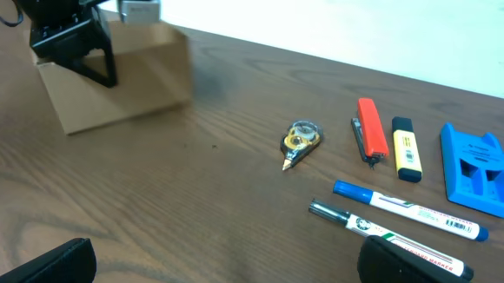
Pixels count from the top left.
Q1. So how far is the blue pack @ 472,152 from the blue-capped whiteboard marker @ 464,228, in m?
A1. Approx. 0.112 metres

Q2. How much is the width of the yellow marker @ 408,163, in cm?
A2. Approx. 2.8 centimetres

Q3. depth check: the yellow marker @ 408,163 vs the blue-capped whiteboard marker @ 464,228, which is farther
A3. The yellow marker

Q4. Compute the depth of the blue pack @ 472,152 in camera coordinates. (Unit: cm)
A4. Approx. 32.3 centimetres

